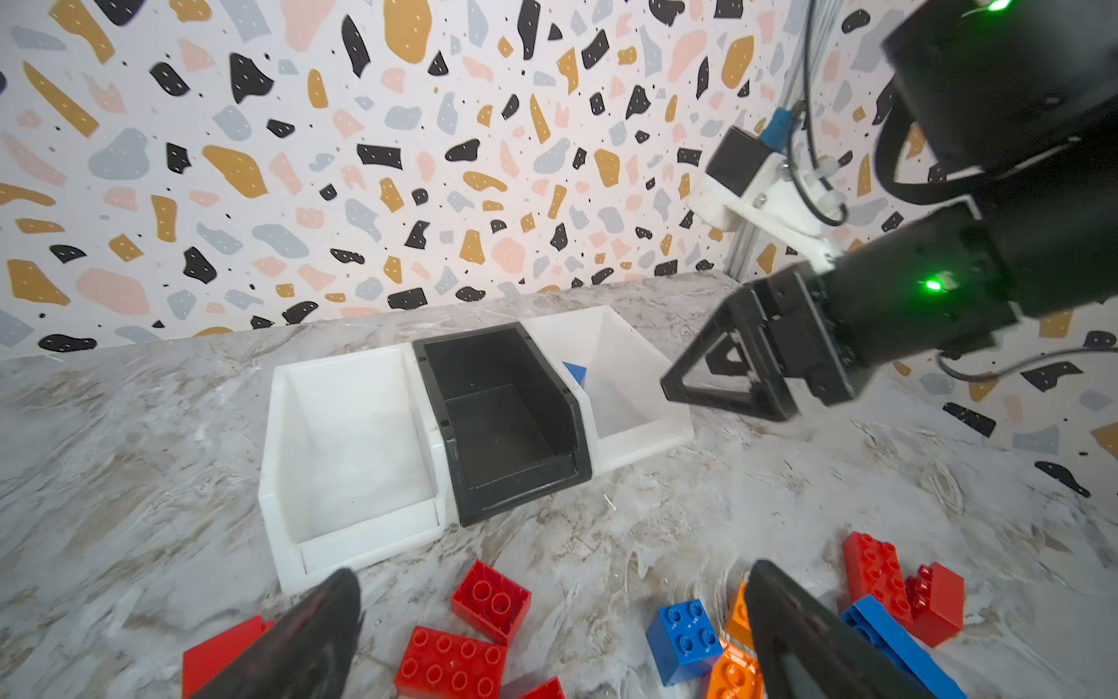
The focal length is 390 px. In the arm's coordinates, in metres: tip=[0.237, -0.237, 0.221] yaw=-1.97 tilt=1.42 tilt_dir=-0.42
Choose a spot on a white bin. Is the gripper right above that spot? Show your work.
White bin: at (355, 476)
Spot straight below the gripper: below the picture
Gap right in the picture ≈ -0.160 m
Gap up in the picture ≈ 0.201 m
Picture right, in the arm's axes = (cos(yaw), sin(yaw)) = (cos(-1.97), sin(-1.97)) = (-0.389, -0.921)
Picture up, in the arm's axes = (-sin(yaw), cos(yaw)) = (0.921, -0.389)
Move = gap right × picture right + gap up × picture up = -0.160 × (-0.389, -0.921) + 0.201 × (0.921, -0.389) = (0.247, 0.069) m
Target = tip + move = (0.237, -0.237) + (0.247, 0.069) = (0.484, -0.168) m
Distance to move = √(0.247² + 0.069²) = 0.256 m
Lined up (within 0.02 m)? 0.256 ≥ 0.02, so no
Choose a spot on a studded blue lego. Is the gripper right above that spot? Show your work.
Studded blue lego: at (681, 634)
Spot straight below the gripper: below the picture
Gap right in the picture ≈ 0.103 m
Gap up in the picture ≈ 0.066 m
Picture right, in the arm's axes = (cos(yaw), sin(yaw)) = (cos(-1.97), sin(-1.97)) = (-0.389, -0.921)
Picture up, in the arm's axes = (-sin(yaw), cos(yaw)) = (0.921, -0.389)
Move = gap right × picture right + gap up × picture up = 0.103 × (-0.389, -0.921) + 0.066 × (0.921, -0.389) = (0.021, -0.121) m
Target = tip + move = (0.237, -0.237) + (0.021, -0.121) = (0.258, -0.358) m
Distance to move = √(0.021² + (-0.121)²) = 0.123 m
Lined up (within 0.02 m)? 0.123 ≥ 0.02, so no
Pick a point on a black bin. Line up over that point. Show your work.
Black bin: at (506, 409)
Spot straight below the gripper: below the picture
Gap right in the picture ≈ -0.026 m
Gap up in the picture ≈ 0.296 m
Picture right, in the arm's axes = (cos(yaw), sin(yaw)) = (cos(-1.97), sin(-1.97)) = (-0.389, -0.921)
Picture up, in the arm's axes = (-sin(yaw), cos(yaw)) = (0.921, -0.389)
Move = gap right × picture right + gap up × picture up = -0.026 × (-0.389, -0.921) + 0.296 × (0.921, -0.389) = (0.283, -0.091) m
Target = tip + move = (0.237, -0.237) + (0.283, -0.091) = (0.520, -0.328) m
Distance to move = √(0.283² + (-0.091)²) = 0.297 m
Already lined up (within 0.02 m)? 0.297 ≥ 0.02, so no
